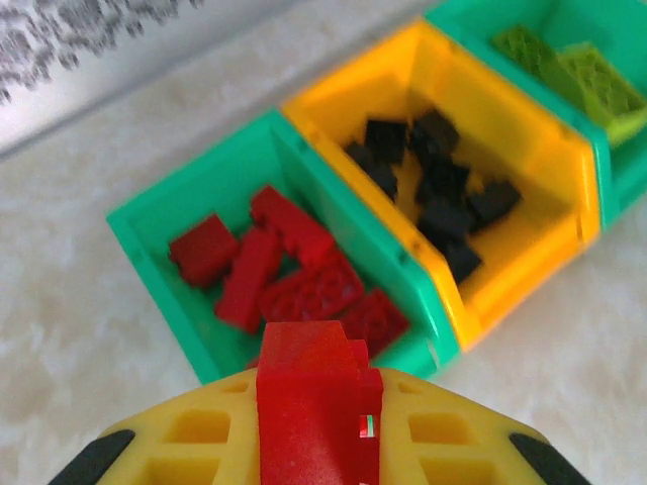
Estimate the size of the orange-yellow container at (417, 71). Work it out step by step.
True size ≈ 18.3 cm
Edges: (375, 47), (548, 276)
Size in pixels = √((548 - 375)² + (276 - 47)²) = 287 px
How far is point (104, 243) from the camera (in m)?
0.306
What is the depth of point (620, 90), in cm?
25.2
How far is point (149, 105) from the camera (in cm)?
35.5
